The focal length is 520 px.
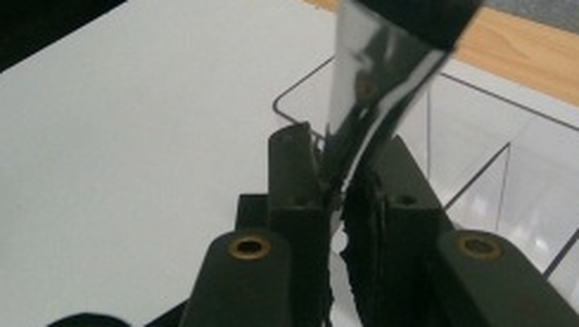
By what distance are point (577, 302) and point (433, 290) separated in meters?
0.217

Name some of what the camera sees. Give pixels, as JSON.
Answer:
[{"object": "makeup brush", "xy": [397, 15]}, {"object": "clear plastic organizer", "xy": [542, 181]}]

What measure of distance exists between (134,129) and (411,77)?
359 mm

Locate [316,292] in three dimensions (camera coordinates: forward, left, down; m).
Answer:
(0.082, -0.004, 0.020)

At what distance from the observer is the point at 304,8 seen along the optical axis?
47.6cm

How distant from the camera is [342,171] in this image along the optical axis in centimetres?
8.5

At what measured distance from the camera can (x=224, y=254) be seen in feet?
0.238

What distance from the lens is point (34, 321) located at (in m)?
0.301

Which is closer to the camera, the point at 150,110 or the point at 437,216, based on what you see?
the point at 437,216

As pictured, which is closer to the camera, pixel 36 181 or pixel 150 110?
pixel 36 181

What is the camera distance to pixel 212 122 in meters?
0.390

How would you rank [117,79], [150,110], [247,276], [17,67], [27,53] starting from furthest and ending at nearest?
[27,53] → [17,67] → [117,79] → [150,110] → [247,276]

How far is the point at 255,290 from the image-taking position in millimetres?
65

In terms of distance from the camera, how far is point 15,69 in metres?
0.498

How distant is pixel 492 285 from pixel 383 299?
2.0 centimetres

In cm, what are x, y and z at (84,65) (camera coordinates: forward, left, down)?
(48.0, 19.4, -9.3)

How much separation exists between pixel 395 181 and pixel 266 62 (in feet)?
1.161

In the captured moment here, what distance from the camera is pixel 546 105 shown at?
0.337 meters
